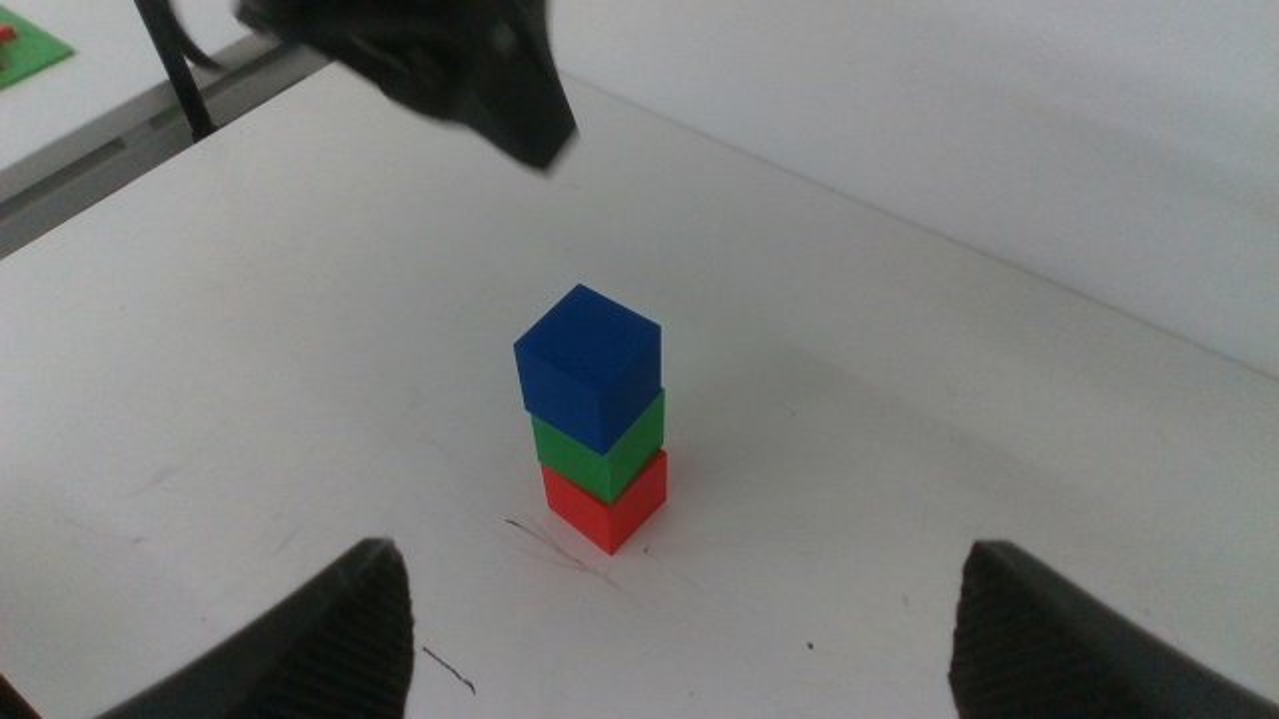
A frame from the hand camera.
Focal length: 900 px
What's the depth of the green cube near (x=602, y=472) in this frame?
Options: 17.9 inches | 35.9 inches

17.9 inches

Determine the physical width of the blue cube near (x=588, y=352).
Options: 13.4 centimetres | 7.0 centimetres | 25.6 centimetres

7.0 centimetres

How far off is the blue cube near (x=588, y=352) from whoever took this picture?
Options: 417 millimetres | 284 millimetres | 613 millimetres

417 millimetres

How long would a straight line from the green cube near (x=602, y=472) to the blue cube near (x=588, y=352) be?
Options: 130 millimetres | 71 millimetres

71 millimetres

